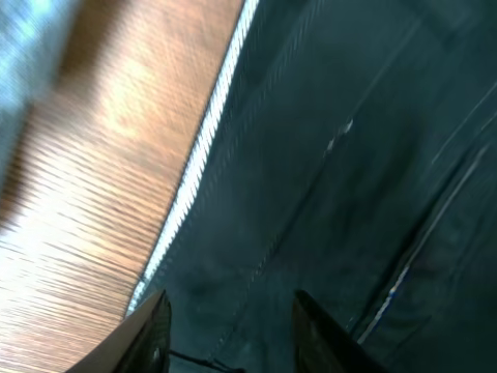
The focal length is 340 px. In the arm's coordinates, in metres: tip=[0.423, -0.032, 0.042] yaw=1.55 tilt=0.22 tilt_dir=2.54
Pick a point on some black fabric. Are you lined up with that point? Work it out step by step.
Black fabric: at (379, 202)
Spot straight below the gripper: (217, 238)
Offset right in the picture ~ 0.070 m
Offset up in the picture ~ 0.014 m
Picture right, in the arm's axes = (cos(yaw), sin(yaw)) = (cos(1.55), sin(1.55)) = (0.021, 1.000)
Picture up, in the arm's axes = (-sin(yaw), cos(yaw)) = (-1.000, 0.021)
Move = offset right * picture right + offset up * picture up = 0.070 * (0.021, 1.000) + 0.014 * (-1.000, 0.021) = (-0.013, 0.070) m
Goal = tip + move = (0.423, -0.032) + (-0.013, 0.070) = (0.410, 0.038) m
Length of the move = sqrt((-0.013)**2 + 0.070**2) = 0.071 m
Lined up (within 0.02 m)? 0.071 >= 0.02, so no
